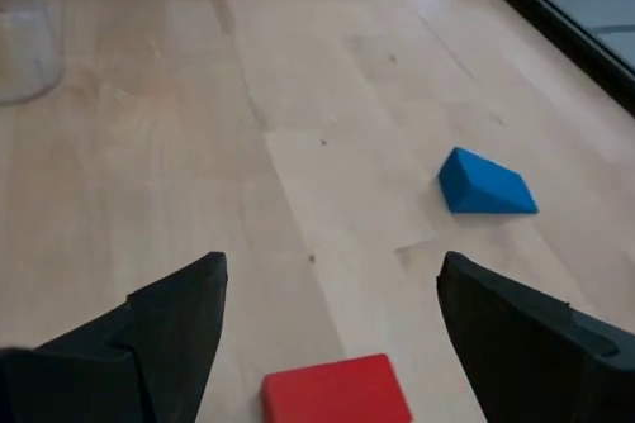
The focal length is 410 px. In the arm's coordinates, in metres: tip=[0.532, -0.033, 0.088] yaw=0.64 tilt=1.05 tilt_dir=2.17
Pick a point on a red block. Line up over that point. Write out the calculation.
Red block: pixel (337, 391)
Spot straight below the gripper: (313, 359)
Gap right in the picture ≈ 0.009 m
Gap up in the picture ≈ -0.012 m
Picture right, in the arm's axes = (cos(yaw), sin(yaw)) = (cos(0.64), sin(0.64)) = (0.802, 0.597)
Picture up, in the arm's axes = (-sin(yaw), cos(yaw)) = (-0.597, 0.802)
Move = gap right * picture right + gap up * picture up = 0.009 * (0.802, 0.597) + (-0.012) * (-0.597, 0.802) = (0.014, -0.004) m
New position = tip + move = (0.532, -0.033) + (0.014, -0.004) = (0.546, -0.037) m
Length of the move = sqrt(0.014^2 + (-0.004)^2) = 0.015 m
Lined up already (within 0.02 m)? 0.015 < 0.02, so yes
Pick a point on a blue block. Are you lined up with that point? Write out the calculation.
Blue block: pixel (487, 184)
Spot straight below the gripper: (313, 359)
Gap right in the picture ≈ 0.101 m
Gap up in the picture ≈ 0.098 m
Picture right, in the arm's axes = (cos(yaw), sin(yaw)) = (cos(0.64), sin(0.64)) = (0.802, 0.597)
Picture up, in the arm's axes = (-sin(yaw), cos(yaw)) = (-0.597, 0.802)
Move = gap right * picture right + gap up * picture up = 0.101 * (0.802, 0.597) + 0.098 * (-0.597, 0.802) = (0.022, 0.139) m
New position = tip + move = (0.532, -0.033) + (0.022, 0.139) = (0.554, 0.106) m
Length of the move = sqrt(0.022^2 + 0.139^2) = 0.141 m
Lined up (within 0.02 m)? 0.141 >= 0.02, so no
